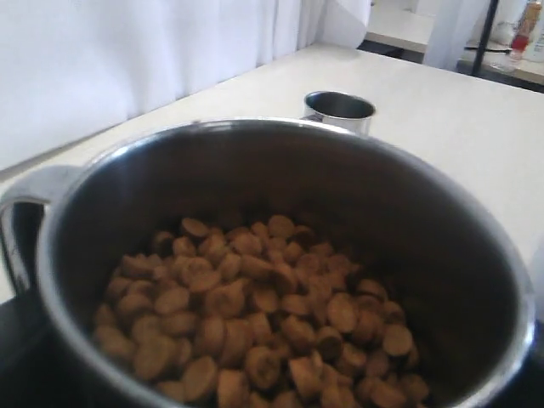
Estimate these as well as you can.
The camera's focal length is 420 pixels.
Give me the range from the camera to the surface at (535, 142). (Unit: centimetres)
62.3 centimeters
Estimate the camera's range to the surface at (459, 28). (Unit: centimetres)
94.5 centimeters
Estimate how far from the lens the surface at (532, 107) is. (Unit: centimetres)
75.9 centimeters
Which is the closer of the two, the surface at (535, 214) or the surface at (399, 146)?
the surface at (535, 214)
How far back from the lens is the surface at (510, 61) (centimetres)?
103.7 centimeters
